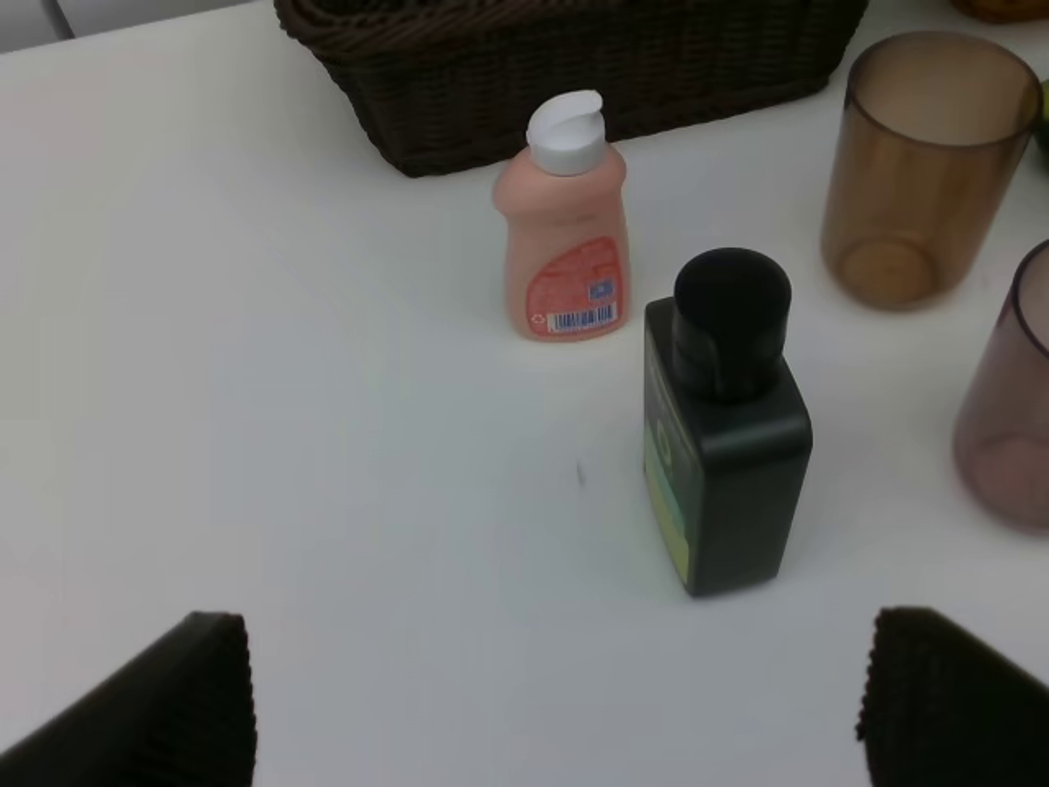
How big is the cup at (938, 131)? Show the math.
Physical span ≈ 11.1 cm
Edge pixels: (908, 307), (955, 34)
Span in pixels = √((955 - 908)² + (307 - 34)²) = 277 px
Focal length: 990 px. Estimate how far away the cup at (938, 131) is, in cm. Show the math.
Depth = focal length × physical span / span in pixels = 990 × 11.1 / 277 = 39.7 cm
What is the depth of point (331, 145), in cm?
54.1
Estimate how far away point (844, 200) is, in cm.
41.4
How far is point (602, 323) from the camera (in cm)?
44.8
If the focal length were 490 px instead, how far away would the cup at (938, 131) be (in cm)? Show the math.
Depth = focal length × physical span / span in pixels = 490 × 11.1 / 277 = 19.6 cm
